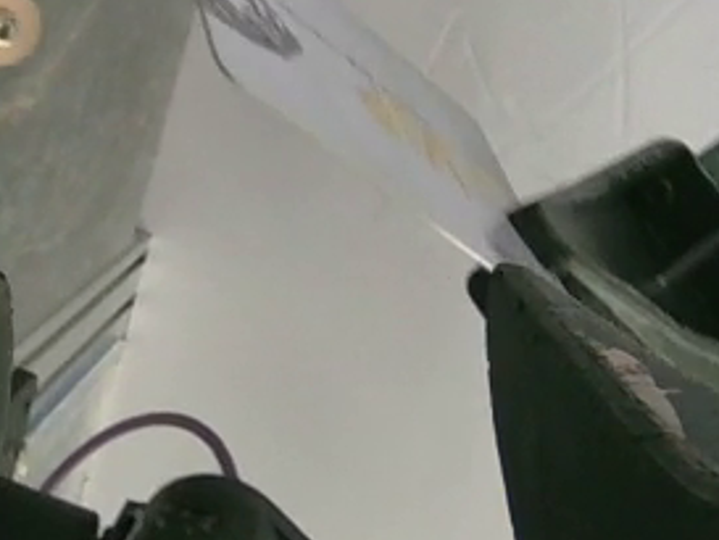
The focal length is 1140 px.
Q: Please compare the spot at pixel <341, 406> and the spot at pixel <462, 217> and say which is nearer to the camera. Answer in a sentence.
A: Of the spot at pixel <341, 406> and the spot at pixel <462, 217>, the camera is closer to the spot at pixel <462, 217>.
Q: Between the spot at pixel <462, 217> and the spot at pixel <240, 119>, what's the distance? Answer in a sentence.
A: Taking depth into account, the spot at pixel <462, 217> and the spot at pixel <240, 119> are 51.0 centimetres apart.
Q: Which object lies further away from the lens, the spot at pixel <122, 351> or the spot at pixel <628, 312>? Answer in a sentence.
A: Given the spot at pixel <122, 351> and the spot at pixel <628, 312>, the farther one from the lens is the spot at pixel <122, 351>.
